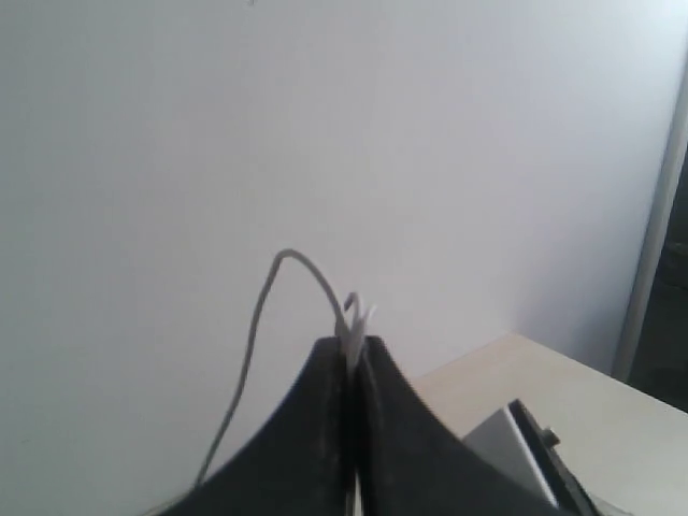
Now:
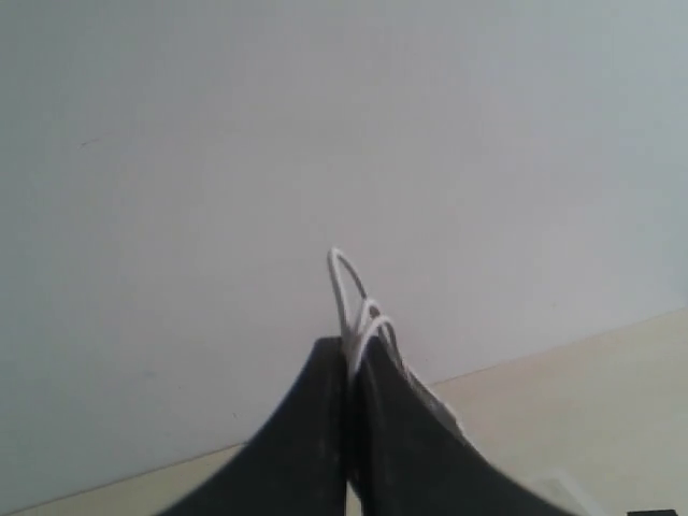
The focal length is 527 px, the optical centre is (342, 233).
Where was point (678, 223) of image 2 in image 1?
[487, 259]
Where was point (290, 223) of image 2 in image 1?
[101, 297]
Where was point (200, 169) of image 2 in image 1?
out of view
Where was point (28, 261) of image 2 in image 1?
out of view
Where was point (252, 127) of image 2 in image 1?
[44, 200]
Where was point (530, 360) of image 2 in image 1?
hidden
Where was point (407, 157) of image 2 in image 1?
[227, 219]
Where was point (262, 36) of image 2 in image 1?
[49, 107]
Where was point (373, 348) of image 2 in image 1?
on the gripper
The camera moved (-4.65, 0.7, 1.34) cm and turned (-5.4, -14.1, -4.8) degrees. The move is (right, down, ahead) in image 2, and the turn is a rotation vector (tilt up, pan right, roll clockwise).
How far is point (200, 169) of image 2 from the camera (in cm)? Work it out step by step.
Same point in image 1: out of view, so can't triangulate
Depth by eye ≈ 45.7 cm
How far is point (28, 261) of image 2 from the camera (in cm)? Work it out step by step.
Same point in image 1: out of view, so can't triangulate
Depth by eye ≈ 42.9 cm
